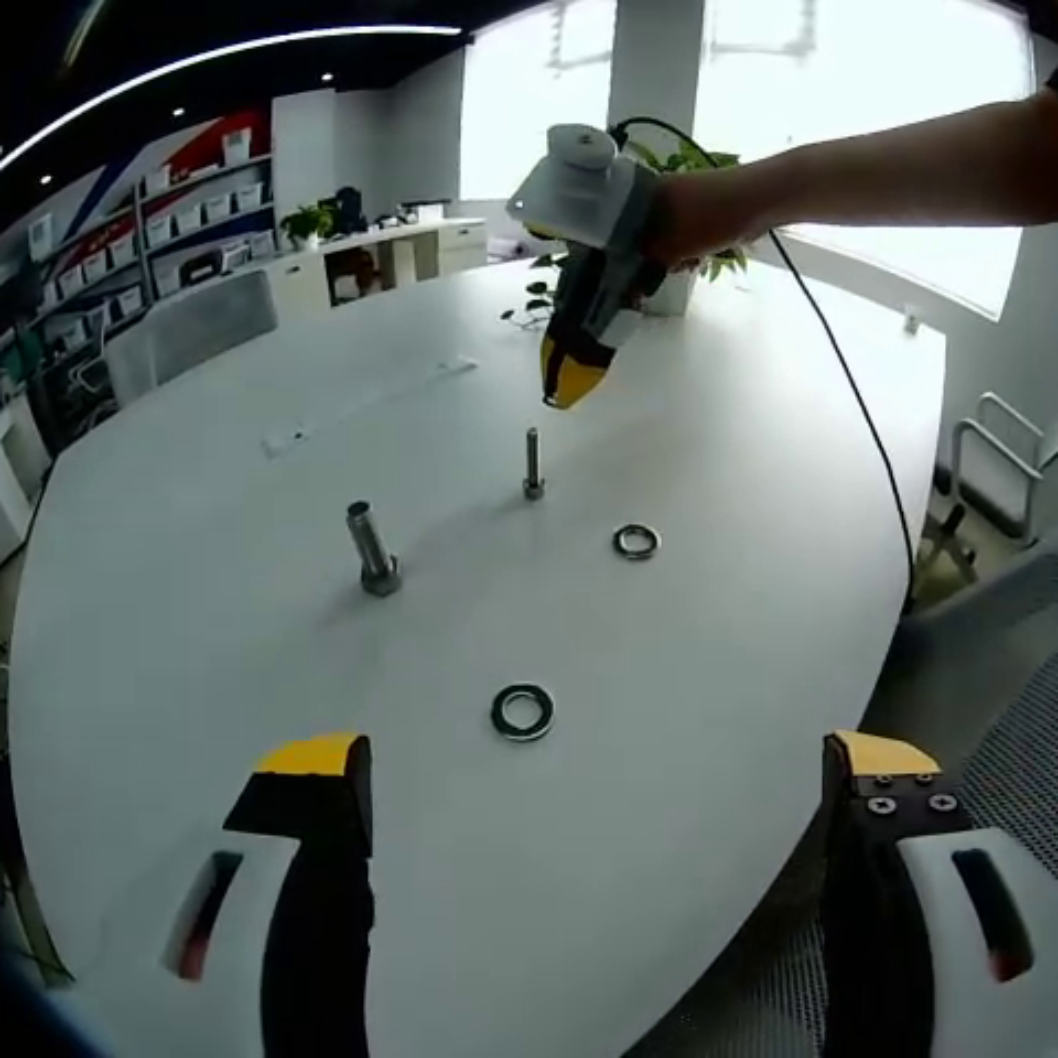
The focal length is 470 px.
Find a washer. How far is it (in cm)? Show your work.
Pixel: (510, 693)
Endpoints: (492, 713), (552, 713)
Apparent span = 552 - 492 = 60 px
True span ≈ 3.3 cm
Depth = focal length × true span / apparent span = 470 × 3.3 / 60 = 25.9 cm
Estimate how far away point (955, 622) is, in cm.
25.1
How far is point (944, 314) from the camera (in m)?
1.496
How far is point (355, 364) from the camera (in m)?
0.610
